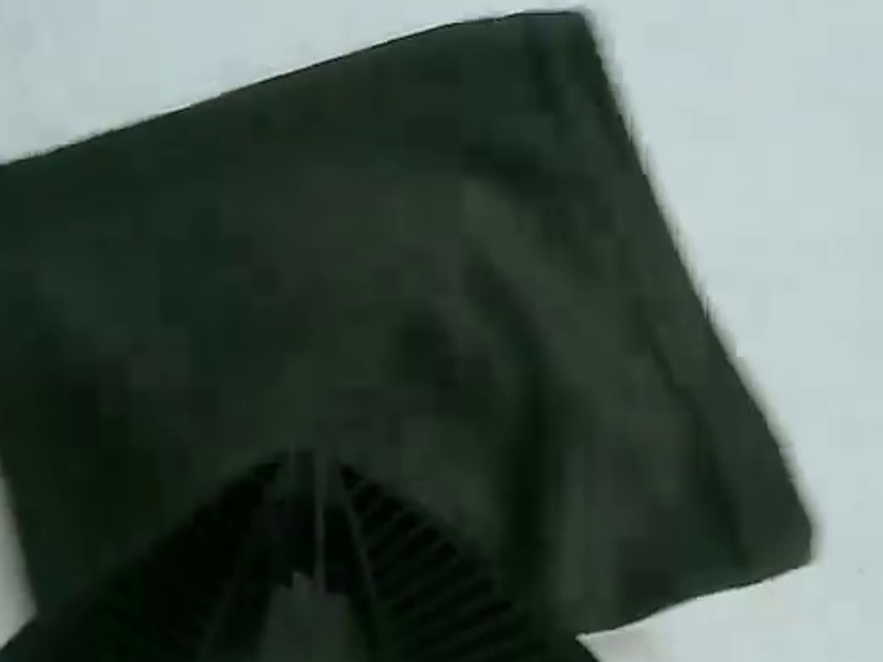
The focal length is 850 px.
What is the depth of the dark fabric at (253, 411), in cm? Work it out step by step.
Actual size ≈ 19.5 cm
Opposite edges: (9, 488), (686, 277)
Size in pixels = √((686 - 9)² + (488 - 277)²) = 709 px
Distance = focal length × actual size / size in pixels = 850 × 19.5 / 709 = 23.4 cm
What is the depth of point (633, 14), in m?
0.26
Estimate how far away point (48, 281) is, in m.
0.23
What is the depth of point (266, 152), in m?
0.24
